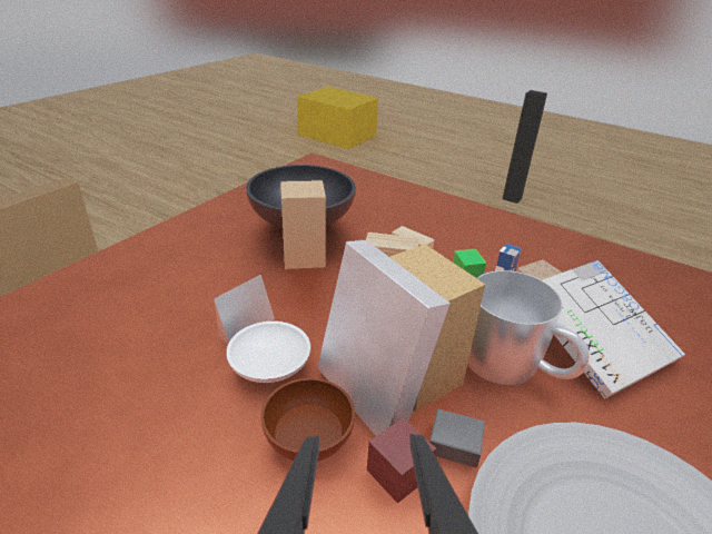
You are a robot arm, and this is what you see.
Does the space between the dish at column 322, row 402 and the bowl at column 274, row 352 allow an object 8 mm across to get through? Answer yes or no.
yes
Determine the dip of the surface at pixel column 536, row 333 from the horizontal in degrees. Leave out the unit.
89
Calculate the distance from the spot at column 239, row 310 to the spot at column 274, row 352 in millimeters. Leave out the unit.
58
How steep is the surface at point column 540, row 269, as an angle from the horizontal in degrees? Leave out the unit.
0
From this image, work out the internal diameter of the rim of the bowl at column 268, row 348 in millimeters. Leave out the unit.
75
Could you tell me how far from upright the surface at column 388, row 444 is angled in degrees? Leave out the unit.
90
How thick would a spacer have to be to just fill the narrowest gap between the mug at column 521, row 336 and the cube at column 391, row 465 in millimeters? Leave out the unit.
117
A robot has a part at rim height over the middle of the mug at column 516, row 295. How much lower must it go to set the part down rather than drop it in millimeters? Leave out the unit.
80
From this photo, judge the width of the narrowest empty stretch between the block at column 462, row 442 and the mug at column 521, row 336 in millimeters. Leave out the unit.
65
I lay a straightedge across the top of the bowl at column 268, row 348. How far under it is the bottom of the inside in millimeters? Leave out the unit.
18
